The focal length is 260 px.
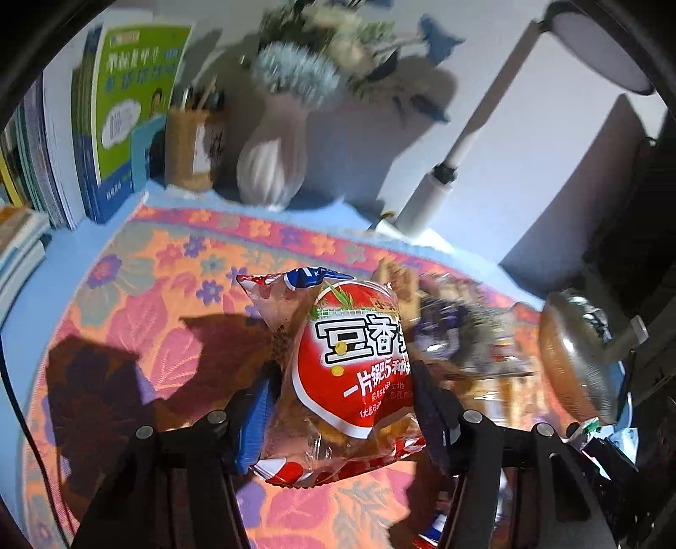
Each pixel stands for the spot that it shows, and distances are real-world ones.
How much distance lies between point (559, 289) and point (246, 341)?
73.9 cm

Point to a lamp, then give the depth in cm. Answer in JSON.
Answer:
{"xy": [440, 190], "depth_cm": 32.6}

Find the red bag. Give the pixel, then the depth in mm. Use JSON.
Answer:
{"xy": [351, 372], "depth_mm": 91}

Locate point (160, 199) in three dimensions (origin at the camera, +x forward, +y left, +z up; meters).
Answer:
(0.288, 0.257, 0.143)

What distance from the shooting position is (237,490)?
0.465ft

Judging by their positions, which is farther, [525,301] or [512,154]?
[525,301]

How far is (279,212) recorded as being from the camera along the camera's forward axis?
342mm

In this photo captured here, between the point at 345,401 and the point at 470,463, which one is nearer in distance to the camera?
the point at 470,463

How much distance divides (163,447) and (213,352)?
0.158 m

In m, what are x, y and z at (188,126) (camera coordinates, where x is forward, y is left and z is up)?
(0.226, 0.186, 0.212)

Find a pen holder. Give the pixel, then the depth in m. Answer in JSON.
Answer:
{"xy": [190, 152], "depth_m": 0.248}

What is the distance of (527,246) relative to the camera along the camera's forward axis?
1.428ft

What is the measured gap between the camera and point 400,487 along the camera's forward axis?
0.591 ft

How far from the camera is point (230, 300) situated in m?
0.238

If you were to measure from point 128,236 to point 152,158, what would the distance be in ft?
0.476

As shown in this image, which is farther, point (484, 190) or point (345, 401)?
point (484, 190)

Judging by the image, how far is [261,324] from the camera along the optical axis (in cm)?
23.6

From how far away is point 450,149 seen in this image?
314 mm

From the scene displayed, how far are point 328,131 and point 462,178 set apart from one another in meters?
0.218

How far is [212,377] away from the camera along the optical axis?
18.9 centimetres
